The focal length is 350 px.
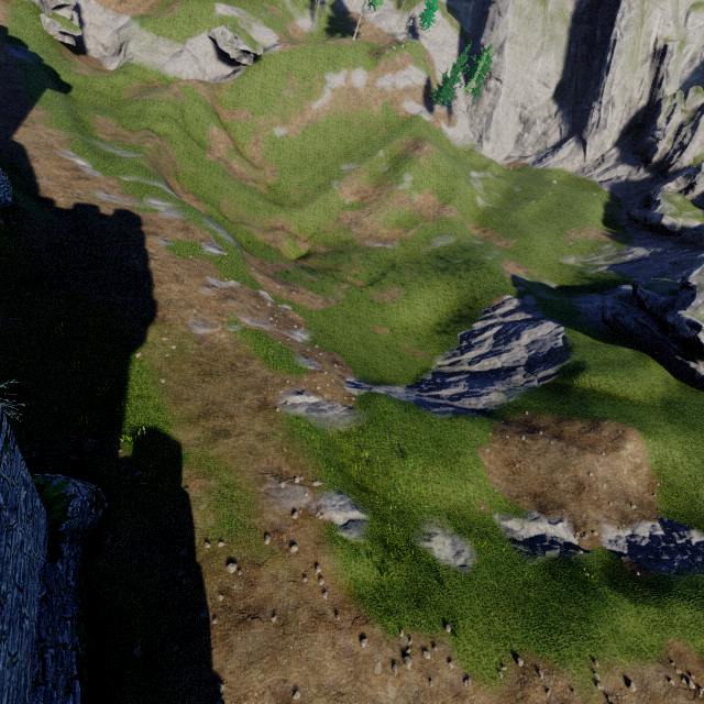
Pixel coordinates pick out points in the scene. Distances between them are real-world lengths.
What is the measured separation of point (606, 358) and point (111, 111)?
5751 cm

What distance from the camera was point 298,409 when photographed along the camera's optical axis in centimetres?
1973

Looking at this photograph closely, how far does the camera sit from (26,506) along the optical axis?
25.1 feet

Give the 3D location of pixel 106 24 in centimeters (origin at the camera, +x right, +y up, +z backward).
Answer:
(-3392, 4515, -4856)

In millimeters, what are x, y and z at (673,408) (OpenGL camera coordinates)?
(22666, -3991, -24797)

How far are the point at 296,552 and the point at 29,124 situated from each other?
41.0 m

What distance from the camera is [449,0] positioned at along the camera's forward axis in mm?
75062

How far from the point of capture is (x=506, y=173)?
65125 mm

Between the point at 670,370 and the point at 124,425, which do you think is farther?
the point at 670,370

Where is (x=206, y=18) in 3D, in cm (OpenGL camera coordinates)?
(-2112, 4837, -5100)

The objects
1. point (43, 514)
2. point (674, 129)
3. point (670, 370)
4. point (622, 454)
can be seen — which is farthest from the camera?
point (674, 129)

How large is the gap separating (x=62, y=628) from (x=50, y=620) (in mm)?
657

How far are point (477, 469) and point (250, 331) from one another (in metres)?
16.5

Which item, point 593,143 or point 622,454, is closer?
point 622,454

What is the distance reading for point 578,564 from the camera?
1666 cm

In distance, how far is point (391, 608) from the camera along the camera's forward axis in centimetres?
1342

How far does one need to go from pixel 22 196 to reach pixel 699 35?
114120mm

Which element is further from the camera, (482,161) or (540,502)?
(482,161)

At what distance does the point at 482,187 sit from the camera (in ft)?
197

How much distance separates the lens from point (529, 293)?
128 ft

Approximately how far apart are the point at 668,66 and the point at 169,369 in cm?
8532

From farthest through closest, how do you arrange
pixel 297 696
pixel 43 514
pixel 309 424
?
pixel 309 424 > pixel 297 696 > pixel 43 514

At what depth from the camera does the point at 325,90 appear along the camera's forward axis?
55.9 m
